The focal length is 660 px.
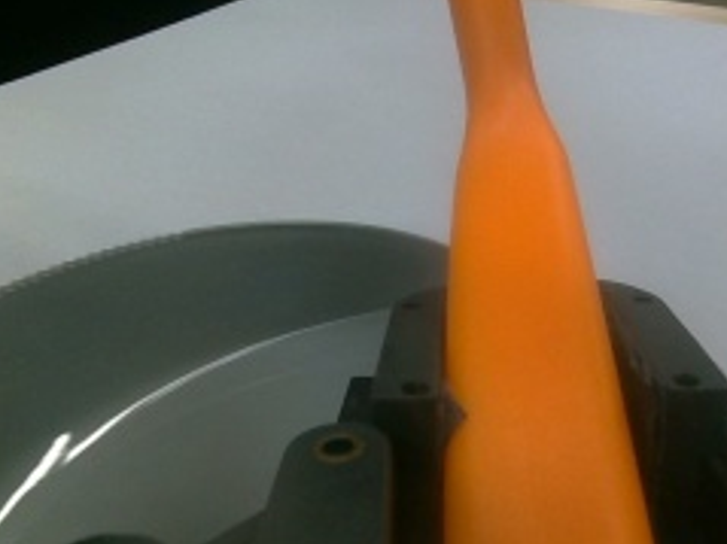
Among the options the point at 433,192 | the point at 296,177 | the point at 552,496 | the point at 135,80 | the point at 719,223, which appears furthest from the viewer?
the point at 135,80

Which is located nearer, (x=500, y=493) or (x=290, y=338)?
(x=500, y=493)

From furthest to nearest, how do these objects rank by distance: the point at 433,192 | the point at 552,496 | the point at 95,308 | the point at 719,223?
the point at 433,192 → the point at 719,223 → the point at 95,308 → the point at 552,496

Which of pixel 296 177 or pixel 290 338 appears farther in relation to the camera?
pixel 296 177

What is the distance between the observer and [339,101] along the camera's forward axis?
0.327m

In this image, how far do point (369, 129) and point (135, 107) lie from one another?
12.9 cm

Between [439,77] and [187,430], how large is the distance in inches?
9.08

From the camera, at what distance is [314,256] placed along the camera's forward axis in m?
0.194

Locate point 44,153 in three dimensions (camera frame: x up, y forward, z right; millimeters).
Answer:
(53, 321, -141)

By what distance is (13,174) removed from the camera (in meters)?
0.308

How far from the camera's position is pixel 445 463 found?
0.077 m

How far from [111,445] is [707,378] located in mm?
145

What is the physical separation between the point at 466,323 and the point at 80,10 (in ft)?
2.487

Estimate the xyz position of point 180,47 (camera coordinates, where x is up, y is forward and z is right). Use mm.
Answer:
(134, 421, -107)

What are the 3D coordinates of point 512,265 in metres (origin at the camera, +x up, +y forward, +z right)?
(0.001, 0.095, 0.022)

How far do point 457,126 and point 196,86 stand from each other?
15.2 centimetres

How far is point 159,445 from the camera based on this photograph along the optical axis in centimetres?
17.0

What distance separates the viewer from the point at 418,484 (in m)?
0.077

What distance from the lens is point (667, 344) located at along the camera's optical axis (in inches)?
3.18

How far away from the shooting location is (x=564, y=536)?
6.5 centimetres

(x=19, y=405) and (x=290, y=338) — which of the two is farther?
(x=290, y=338)

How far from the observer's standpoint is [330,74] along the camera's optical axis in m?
0.357

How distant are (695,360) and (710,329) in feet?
0.352
